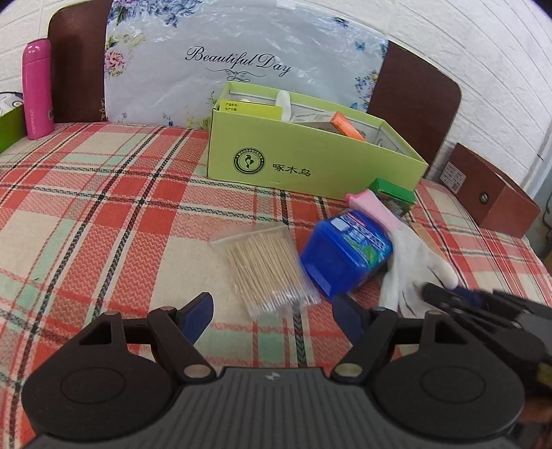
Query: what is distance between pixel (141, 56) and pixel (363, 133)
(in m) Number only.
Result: 0.409
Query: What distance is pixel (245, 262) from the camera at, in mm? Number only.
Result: 218
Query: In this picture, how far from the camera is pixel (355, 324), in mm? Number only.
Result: 105
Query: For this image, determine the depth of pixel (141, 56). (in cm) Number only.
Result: 31.0
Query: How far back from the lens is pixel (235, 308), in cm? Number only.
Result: 18.6
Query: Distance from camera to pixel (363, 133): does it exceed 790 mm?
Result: No
